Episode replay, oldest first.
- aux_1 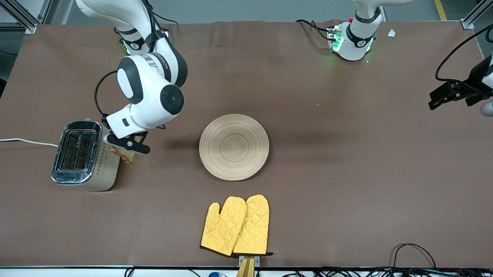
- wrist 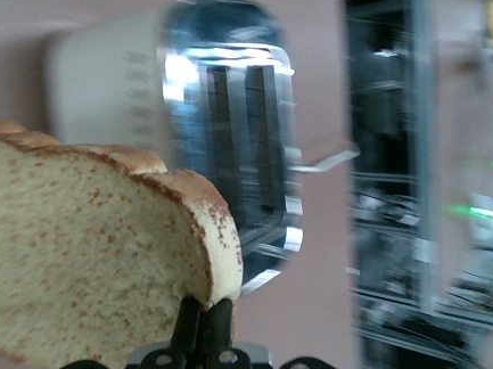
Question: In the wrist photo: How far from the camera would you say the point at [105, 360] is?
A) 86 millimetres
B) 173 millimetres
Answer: B) 173 millimetres

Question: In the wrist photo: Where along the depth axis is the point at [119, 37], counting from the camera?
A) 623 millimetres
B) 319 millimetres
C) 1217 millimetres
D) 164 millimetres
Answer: B) 319 millimetres

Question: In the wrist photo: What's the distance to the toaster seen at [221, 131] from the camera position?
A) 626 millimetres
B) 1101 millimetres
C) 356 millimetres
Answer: C) 356 millimetres

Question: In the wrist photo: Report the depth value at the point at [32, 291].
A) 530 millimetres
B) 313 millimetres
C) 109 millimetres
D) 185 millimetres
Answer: D) 185 millimetres

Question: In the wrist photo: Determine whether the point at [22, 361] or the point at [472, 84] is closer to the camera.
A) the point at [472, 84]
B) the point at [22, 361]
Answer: B) the point at [22, 361]

